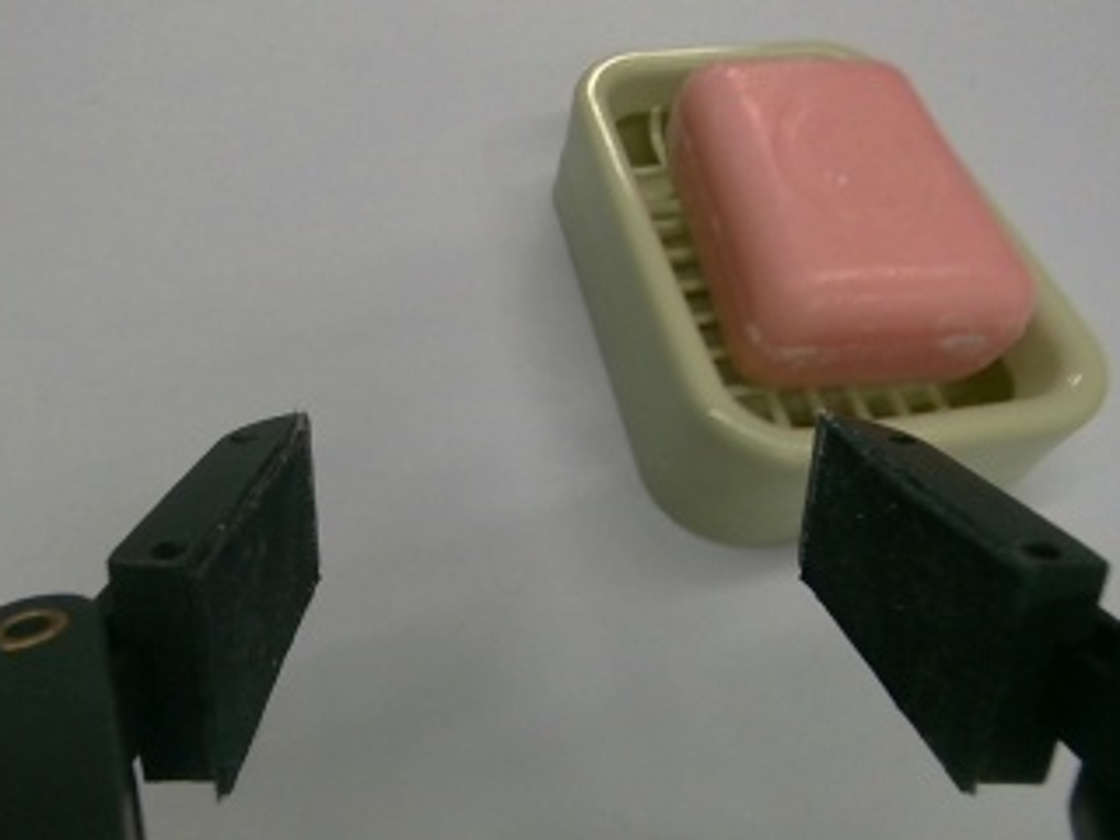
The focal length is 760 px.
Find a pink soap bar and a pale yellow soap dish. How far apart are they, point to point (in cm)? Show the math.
Pink soap bar: pixel (862, 267), depth ≈ 14.0 cm
Pale yellow soap dish: pixel (719, 428), depth ≈ 13.9 cm
Gap across the image ≈ 4.0 cm
Depth gap = 14.0 − 13.9 = 0.1 cm
Straight-line distance = √(gap across the image² + depth gap²) = √(4.0² + 0.1²) = 4.0 cm
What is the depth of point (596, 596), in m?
0.147
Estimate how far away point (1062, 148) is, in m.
0.225
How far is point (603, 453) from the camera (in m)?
0.165
